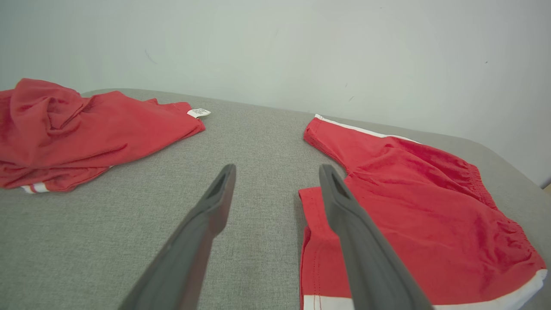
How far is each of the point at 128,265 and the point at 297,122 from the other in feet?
1.08

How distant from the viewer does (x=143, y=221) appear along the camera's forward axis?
0.20 m

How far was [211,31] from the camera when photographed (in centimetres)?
50.5

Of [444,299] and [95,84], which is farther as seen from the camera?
[95,84]

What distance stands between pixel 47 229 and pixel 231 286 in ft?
0.58

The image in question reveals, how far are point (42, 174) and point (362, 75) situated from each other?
670mm

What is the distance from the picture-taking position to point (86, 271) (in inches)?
6.51

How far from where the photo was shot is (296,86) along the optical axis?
1.964ft

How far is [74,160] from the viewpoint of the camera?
0.689 feet

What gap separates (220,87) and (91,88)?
35.6 centimetres

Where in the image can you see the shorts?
[408, 203]

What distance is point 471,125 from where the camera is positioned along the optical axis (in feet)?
2.37

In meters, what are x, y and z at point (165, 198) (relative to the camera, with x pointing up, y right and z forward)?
(-0.054, -0.116, 0.224)

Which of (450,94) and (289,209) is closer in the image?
(289,209)

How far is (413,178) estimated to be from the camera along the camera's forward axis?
0.32 m

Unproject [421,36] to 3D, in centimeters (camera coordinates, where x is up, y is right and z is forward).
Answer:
(30.0, 39.6, 54.0)

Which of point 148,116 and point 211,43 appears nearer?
point 148,116

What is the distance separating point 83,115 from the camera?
235mm
